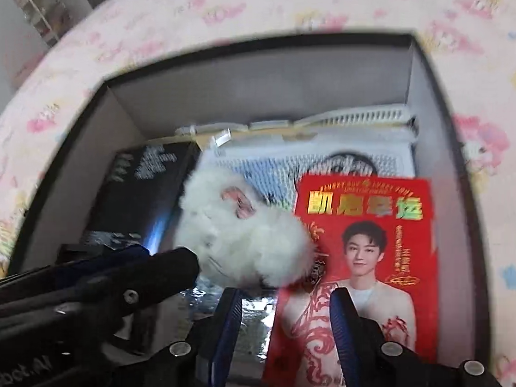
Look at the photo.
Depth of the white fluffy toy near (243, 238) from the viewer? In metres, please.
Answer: 0.154
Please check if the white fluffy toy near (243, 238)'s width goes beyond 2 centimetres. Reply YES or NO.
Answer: YES
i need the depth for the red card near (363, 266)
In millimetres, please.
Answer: 162
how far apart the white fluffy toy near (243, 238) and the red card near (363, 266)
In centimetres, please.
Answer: 7.1
